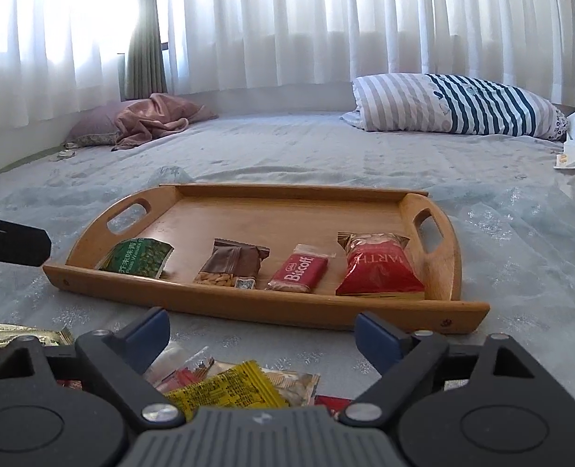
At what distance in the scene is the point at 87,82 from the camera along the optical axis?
1192 mm

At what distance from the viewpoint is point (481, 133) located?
1.036 meters

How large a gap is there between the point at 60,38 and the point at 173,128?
2.089 ft

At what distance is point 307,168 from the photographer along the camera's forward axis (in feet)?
1.938

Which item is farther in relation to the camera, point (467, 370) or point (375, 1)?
point (375, 1)

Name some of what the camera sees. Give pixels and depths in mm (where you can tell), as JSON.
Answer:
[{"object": "gold packet", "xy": [19, 333]}, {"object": "wooden tray", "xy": [268, 305], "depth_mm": 229}, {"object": "brown almond packet", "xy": [232, 264], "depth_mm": 275}, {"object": "green wasabi-pea packet", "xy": [139, 258], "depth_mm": 278}, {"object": "red nut packet", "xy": [380, 269], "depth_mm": 233}, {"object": "red Biscoff packet", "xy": [298, 274], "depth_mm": 272}]

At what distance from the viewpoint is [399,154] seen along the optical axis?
2.432ft

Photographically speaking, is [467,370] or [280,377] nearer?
[467,370]

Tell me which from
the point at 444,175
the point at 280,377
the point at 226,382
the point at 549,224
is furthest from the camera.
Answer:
the point at 444,175

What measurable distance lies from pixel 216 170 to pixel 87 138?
0.845 meters

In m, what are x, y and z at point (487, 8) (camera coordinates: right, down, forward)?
(0.965, -1.044, 1.181)

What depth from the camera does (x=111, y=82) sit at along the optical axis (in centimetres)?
133.8

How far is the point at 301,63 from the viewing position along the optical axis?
1.504 meters

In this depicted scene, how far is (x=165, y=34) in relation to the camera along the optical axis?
1515 millimetres

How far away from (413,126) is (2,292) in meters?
1.130

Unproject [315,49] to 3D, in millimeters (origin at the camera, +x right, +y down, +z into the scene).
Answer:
(140, -853, 1464)

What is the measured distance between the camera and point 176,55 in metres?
1.560

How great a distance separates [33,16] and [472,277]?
1.471 metres
